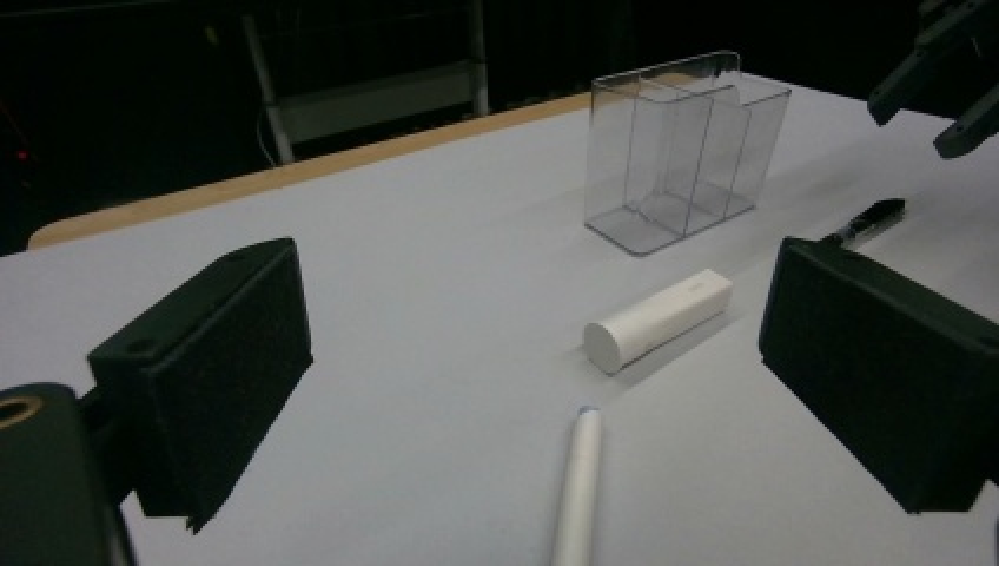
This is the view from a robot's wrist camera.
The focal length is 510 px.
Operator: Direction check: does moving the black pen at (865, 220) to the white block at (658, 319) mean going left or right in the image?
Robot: left
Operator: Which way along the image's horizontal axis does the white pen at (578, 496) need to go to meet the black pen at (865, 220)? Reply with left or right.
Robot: right
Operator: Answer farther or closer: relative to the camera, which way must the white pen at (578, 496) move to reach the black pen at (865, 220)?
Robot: farther
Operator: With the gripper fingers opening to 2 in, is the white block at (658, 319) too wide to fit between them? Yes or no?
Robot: No.
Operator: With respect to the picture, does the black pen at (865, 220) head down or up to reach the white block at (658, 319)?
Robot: down
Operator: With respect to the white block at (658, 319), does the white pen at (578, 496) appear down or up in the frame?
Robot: down
